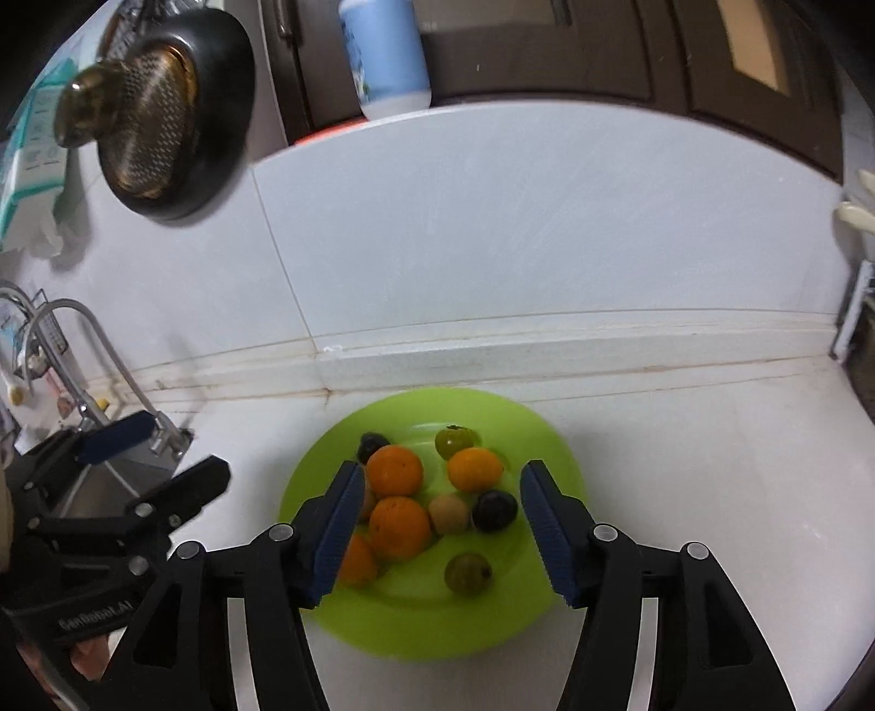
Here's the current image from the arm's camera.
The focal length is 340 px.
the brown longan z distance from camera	200 millimetres
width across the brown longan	26 millimetres
